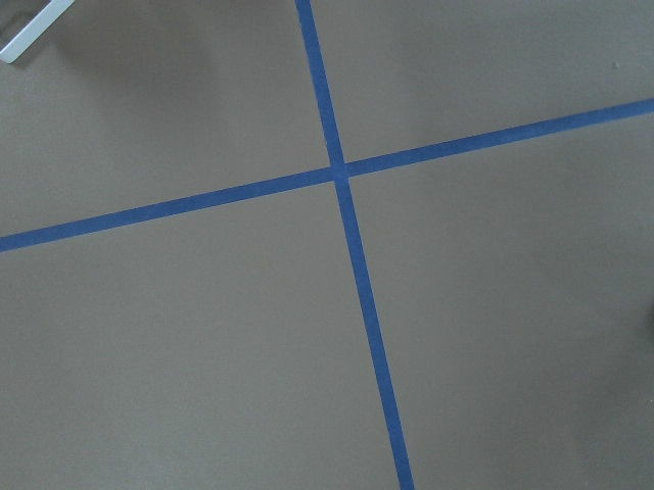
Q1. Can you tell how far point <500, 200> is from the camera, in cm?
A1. That's 33.4 cm.

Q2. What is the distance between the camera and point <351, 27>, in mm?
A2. It's about 326 mm away.

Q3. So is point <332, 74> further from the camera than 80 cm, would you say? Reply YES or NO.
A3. NO

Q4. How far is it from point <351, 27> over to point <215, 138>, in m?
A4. Approximately 0.121 m.

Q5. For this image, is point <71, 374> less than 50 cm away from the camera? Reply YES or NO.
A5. YES

